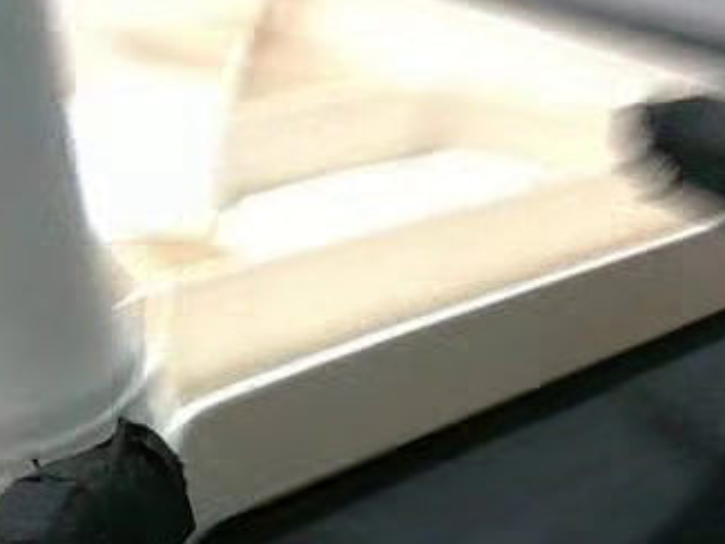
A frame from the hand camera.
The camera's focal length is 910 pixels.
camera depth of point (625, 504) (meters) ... 0.240
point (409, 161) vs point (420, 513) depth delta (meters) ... 0.205
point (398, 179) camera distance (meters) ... 0.420
